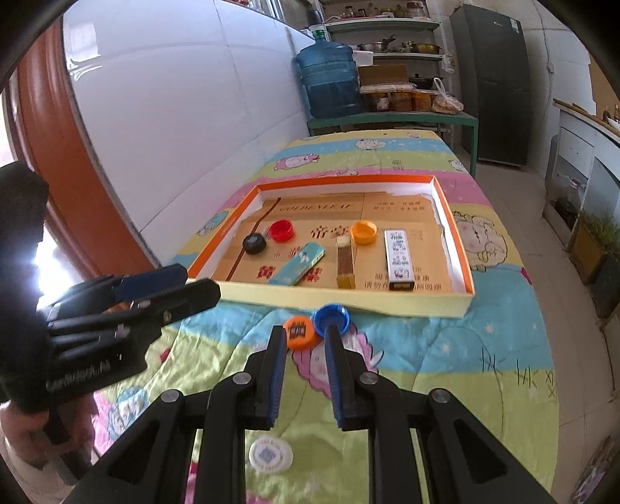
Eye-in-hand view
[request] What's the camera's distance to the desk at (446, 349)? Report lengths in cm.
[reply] 16.5 cm.
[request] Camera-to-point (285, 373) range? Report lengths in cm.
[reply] Somewhere near 18.6 cm.
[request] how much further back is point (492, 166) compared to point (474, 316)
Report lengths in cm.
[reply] 124.0 cm, approximately.
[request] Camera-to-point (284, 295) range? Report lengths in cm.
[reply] About 21.7 cm from the camera.
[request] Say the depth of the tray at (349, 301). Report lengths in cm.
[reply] The depth is 19.9 cm.
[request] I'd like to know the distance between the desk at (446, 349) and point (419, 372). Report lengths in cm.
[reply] approx 3.1 cm
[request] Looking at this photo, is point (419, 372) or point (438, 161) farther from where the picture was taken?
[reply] Point (438, 161).
